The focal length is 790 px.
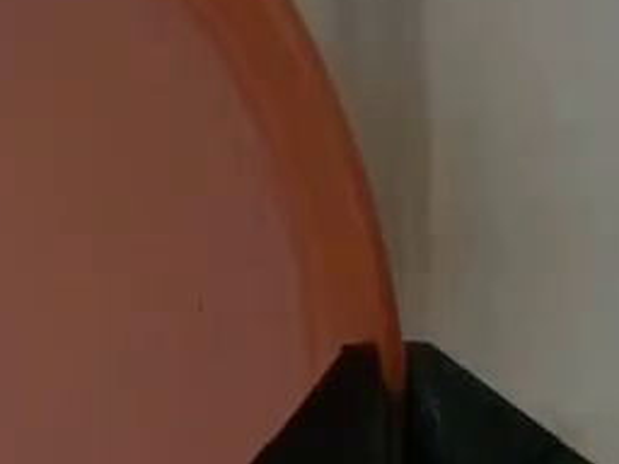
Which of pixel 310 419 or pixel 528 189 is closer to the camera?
pixel 310 419

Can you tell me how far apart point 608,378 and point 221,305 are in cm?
15.8

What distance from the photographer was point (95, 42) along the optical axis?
12.5 cm

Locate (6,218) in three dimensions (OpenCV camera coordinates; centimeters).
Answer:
(-5.2, -0.2, 13.7)

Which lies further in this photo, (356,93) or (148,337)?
(356,93)

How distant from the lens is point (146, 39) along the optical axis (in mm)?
123

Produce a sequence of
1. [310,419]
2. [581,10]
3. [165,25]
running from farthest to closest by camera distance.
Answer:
[581,10] → [165,25] → [310,419]

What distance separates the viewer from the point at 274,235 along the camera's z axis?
0.404ft

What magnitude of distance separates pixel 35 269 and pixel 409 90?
0.137m

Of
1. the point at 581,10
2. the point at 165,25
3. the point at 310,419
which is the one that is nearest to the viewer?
the point at 310,419

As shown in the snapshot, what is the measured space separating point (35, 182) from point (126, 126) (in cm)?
2.0

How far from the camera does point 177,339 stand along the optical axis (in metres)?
0.132

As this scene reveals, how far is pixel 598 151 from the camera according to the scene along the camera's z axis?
0.233 m

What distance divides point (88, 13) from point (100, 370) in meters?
0.060

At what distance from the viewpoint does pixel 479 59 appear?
0.235 m

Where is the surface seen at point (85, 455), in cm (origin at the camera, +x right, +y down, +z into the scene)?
(-4.0, 4.1, 14.2)

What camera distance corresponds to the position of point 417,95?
238mm

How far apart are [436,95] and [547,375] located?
9.4cm

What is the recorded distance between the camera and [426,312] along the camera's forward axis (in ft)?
0.804

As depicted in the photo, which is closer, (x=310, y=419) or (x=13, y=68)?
(x=310, y=419)

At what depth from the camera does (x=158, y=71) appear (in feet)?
0.406

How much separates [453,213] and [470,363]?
0.157 feet

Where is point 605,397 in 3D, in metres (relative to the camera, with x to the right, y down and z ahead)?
(0.093, 0.052, 0.240)
